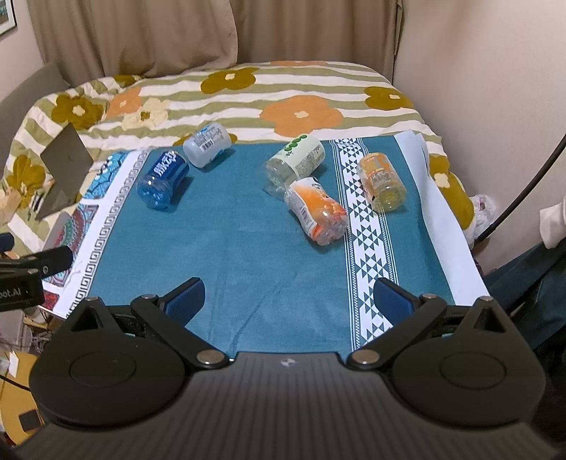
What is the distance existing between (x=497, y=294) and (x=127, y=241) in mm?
622

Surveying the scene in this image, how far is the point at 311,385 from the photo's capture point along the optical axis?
47 millimetres

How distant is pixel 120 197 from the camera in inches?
17.22

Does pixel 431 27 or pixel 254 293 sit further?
pixel 431 27

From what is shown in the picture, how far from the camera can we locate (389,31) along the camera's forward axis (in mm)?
1106

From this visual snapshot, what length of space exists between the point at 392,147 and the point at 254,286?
0.386 meters

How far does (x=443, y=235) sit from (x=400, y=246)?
0.068 metres

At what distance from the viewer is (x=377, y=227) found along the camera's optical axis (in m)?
0.381

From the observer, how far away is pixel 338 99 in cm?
96.2

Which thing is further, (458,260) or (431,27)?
(431,27)

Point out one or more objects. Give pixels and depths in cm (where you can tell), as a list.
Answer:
- teal cloth (230, 241): 37.5 cm
- half-open grey laptop (62, 170): 62.5 cm
- white cup (207, 144): 43.9 cm
- dark cable (523, 191)
- yellow cup (381, 182): 36.4 cm
- green-dotted clear cup (295, 163)

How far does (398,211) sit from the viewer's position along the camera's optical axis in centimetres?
39.7

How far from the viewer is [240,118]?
903mm

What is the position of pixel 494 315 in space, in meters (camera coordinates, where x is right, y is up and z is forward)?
(0.071, -0.033, 0.065)

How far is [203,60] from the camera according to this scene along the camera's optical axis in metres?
1.262

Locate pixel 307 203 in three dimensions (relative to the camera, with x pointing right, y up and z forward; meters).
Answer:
(0.027, 0.018, 0.344)

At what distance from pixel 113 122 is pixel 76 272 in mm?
949
